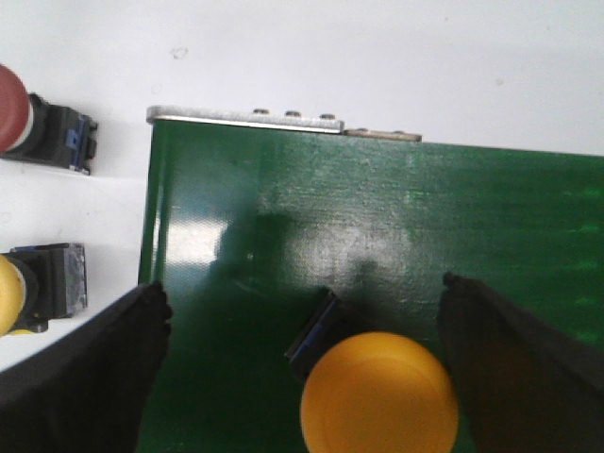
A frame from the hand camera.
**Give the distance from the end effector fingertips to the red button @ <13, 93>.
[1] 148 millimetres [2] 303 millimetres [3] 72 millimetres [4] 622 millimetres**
1

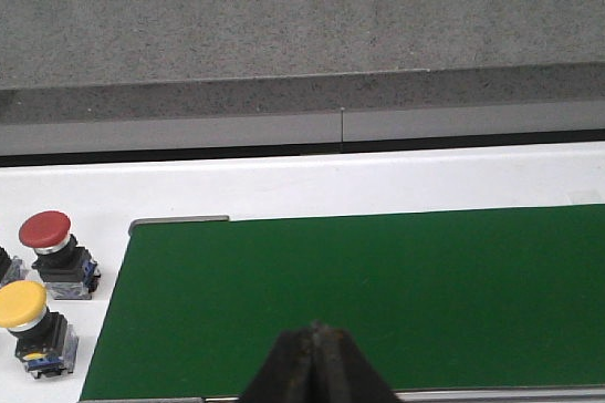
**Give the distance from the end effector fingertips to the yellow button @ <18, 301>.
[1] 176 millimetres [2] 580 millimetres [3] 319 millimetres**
3

